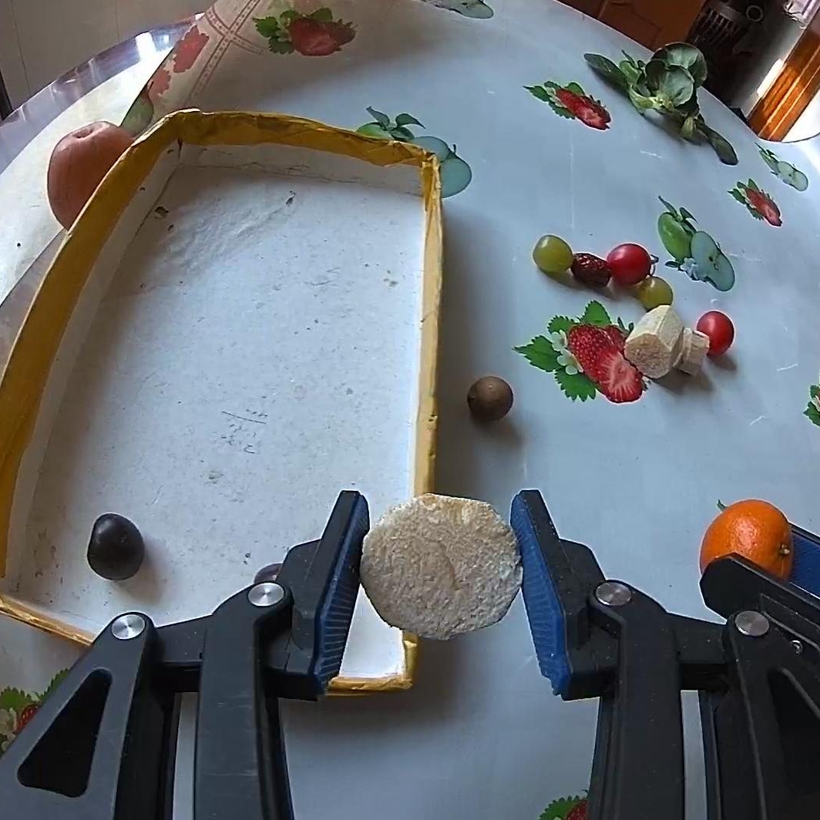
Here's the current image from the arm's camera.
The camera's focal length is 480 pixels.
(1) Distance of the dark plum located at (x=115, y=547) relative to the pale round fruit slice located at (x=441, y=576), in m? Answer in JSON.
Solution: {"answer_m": 0.138}
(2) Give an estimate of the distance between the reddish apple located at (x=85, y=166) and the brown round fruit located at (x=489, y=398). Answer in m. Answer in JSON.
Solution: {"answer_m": 0.267}
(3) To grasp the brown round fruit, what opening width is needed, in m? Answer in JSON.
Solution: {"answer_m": 0.022}
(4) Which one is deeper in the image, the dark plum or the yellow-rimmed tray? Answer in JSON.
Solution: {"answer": "yellow-rimmed tray"}
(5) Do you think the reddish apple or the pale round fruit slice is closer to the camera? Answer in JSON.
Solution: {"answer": "pale round fruit slice"}
